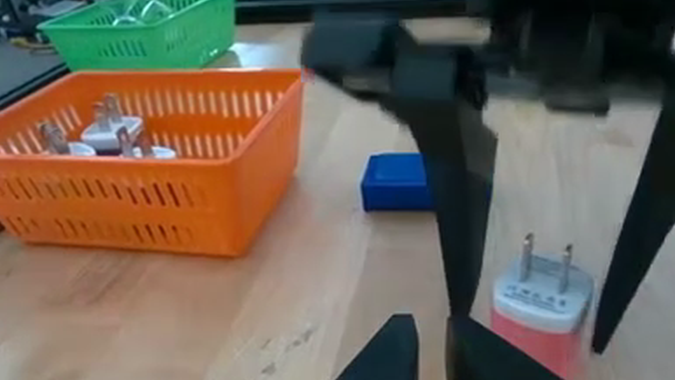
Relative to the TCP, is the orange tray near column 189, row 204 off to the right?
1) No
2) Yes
1
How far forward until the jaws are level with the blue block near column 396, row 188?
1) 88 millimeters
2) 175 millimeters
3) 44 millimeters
2
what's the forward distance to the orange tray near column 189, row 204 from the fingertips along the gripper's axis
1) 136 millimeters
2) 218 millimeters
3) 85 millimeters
1
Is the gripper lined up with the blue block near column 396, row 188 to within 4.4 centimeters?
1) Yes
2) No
1
